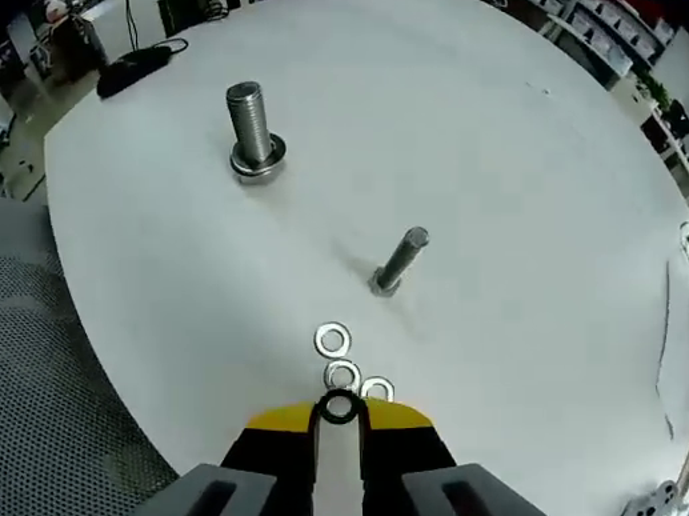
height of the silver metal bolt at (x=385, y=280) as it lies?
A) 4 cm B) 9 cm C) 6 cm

C)

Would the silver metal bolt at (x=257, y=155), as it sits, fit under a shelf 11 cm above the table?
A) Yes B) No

A)

